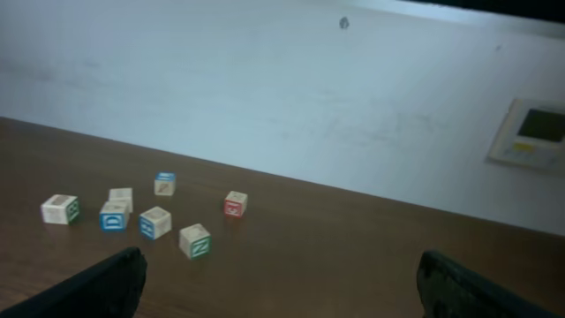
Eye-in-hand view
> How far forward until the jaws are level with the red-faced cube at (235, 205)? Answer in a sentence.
The red-faced cube at (235, 205) lies ahead of the gripper tips, along the gripper axis, by 331 millimeters.
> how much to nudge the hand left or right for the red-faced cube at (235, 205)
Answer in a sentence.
The left/right gap between the gripper fingers and the red-faced cube at (235, 205) measures 77 millimeters left.
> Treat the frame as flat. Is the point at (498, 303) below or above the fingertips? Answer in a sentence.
In the frame, the point at (498, 303) is below the fingertips.
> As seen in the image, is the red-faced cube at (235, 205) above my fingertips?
Yes.
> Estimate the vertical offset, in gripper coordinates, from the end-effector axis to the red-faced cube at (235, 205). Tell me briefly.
Go 200 millimeters down.
